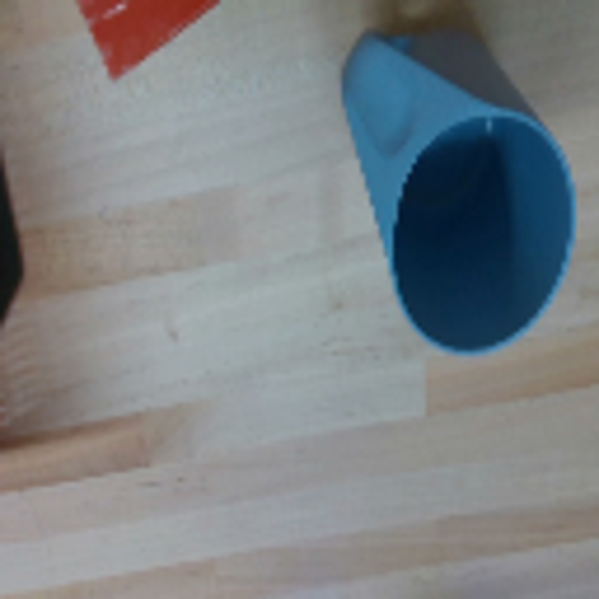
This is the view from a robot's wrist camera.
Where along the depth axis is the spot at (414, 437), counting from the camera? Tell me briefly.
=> It's roughly 41.0 cm from the lens.
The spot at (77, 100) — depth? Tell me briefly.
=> The depth is 33.1 cm.
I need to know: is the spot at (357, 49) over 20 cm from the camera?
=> yep
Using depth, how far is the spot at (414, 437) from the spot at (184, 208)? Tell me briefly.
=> My estimate is 19.8 cm.
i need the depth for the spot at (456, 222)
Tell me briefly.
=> Looks like 33.9 cm.
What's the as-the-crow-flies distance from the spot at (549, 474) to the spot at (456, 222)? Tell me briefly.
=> It comes to 18.0 cm.
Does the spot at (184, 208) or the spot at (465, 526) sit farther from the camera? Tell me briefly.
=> The more distant is the spot at (465, 526).
